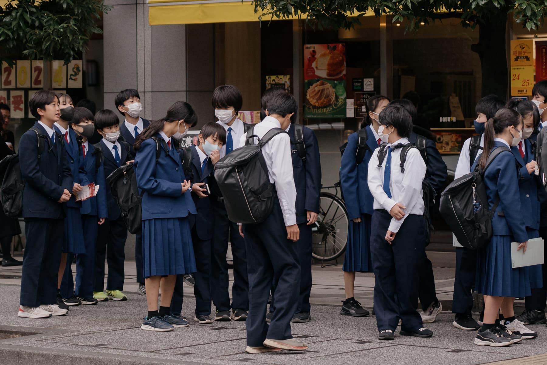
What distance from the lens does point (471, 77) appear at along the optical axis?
21519mm

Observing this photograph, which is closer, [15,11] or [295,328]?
[295,328]

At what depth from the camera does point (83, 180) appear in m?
16.4

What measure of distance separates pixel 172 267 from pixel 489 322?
9.03 ft

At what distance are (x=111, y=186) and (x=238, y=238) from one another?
1.20 meters

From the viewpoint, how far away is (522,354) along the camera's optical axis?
11218 millimetres

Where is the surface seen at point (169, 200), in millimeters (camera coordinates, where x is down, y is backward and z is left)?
(146, -13364, 851)

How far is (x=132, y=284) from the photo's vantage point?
19.5 m

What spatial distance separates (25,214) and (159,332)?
2.25 m

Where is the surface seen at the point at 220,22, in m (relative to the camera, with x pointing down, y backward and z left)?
(-2.03, -20.72, 0.67)

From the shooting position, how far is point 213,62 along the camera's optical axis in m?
23.6

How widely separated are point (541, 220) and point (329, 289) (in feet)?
16.8

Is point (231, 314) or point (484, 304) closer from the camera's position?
point (484, 304)

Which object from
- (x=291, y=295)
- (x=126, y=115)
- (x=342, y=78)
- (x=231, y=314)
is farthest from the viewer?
(x=342, y=78)

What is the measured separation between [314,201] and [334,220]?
29.5 ft

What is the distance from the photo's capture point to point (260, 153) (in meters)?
11.3

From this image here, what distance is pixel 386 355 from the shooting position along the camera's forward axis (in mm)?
11285

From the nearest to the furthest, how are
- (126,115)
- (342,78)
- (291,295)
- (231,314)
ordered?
(291,295) → (231,314) → (126,115) → (342,78)

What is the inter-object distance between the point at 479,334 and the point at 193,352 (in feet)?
6.95

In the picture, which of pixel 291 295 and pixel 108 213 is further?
pixel 108 213

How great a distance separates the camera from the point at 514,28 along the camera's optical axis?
20.5 m

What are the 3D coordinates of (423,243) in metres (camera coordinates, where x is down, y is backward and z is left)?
(0.47, -12.56, -1.15)

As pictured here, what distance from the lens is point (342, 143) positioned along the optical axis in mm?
22911
